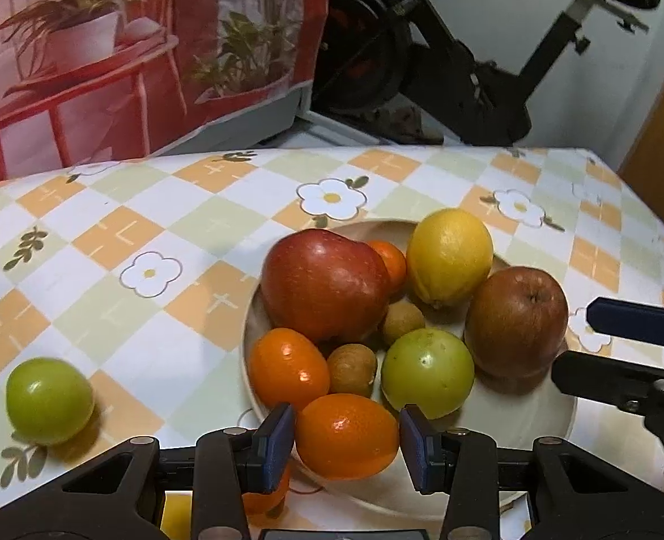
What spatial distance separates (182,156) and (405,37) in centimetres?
95.9

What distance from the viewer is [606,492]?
0.063 meters

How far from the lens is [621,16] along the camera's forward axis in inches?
27.85

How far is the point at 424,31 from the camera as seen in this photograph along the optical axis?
1041 mm

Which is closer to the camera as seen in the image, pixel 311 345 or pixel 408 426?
pixel 408 426

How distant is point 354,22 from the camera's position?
3.634ft

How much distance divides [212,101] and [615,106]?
1.175 metres

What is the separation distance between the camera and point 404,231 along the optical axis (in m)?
0.286

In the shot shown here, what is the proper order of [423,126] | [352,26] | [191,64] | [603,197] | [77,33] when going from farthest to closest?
1. [423,126]
2. [352,26]
3. [191,64]
4. [77,33]
5. [603,197]

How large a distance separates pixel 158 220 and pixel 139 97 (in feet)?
1.942

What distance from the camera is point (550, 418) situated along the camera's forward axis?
0.670ft

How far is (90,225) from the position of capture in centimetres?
29.4

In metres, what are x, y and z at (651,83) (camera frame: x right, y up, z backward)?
(0.953, 0.602, -0.923)

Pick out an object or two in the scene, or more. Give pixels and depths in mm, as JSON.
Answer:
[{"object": "beige plate", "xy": [523, 429], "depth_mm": 210}, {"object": "brownish apple", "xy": [516, 321], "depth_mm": 206}, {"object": "orange mandarin", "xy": [348, 443], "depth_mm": 136}, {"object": "loose green fruit", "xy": [49, 400], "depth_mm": 161}, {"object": "exercise bike", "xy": [467, 71], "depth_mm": 933}, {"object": "big red apple", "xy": [322, 284], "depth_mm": 204}]

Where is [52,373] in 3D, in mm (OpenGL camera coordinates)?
(-136, -46, -169)

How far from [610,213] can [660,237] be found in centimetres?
7.8

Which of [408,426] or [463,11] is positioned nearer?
[408,426]

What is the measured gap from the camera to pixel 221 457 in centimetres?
8.7
